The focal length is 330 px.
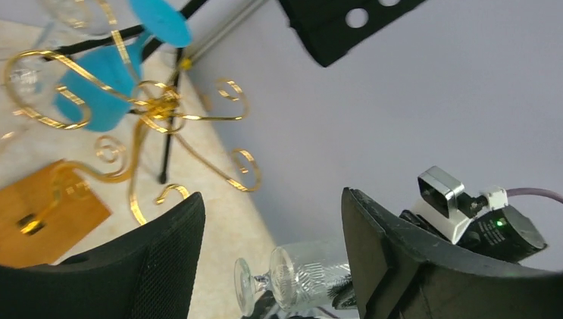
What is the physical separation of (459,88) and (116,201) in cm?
75.6

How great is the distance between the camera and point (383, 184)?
0.843m

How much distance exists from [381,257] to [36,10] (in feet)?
2.483

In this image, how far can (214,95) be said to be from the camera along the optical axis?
3.343 feet

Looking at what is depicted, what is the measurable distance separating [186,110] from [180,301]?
0.832m

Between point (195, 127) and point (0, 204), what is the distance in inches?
19.57

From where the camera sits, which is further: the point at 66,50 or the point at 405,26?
the point at 405,26

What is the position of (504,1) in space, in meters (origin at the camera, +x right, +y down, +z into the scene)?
(0.465, -0.329, 0.677)

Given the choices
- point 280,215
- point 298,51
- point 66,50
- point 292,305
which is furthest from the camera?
point 280,215

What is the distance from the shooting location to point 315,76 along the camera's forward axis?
877 millimetres

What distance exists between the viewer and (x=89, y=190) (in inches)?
21.06

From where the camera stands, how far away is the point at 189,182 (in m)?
0.764

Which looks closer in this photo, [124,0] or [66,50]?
[66,50]

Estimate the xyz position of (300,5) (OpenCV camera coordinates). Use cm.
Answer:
(2.3, -19.0, 40.2)

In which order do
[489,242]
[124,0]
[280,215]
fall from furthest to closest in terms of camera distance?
[280,215], [124,0], [489,242]

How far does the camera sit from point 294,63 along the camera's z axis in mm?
896

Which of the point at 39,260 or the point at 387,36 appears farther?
the point at 387,36

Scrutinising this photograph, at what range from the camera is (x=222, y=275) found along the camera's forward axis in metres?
0.712

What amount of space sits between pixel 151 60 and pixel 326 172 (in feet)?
1.837

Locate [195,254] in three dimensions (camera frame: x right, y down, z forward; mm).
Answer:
(-34, 38, 130)

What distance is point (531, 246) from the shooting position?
0.344 m

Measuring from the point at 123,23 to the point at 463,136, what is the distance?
823 mm

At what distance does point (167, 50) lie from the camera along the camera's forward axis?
3.085 feet
